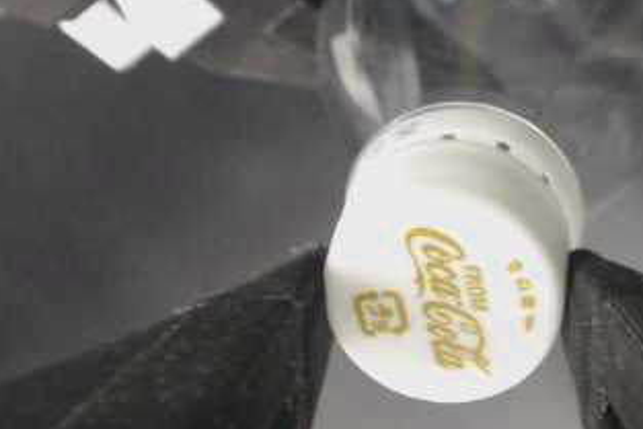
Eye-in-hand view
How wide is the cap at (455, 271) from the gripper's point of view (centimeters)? 2.8 cm.
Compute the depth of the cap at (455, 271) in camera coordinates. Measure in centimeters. 15.7 cm.
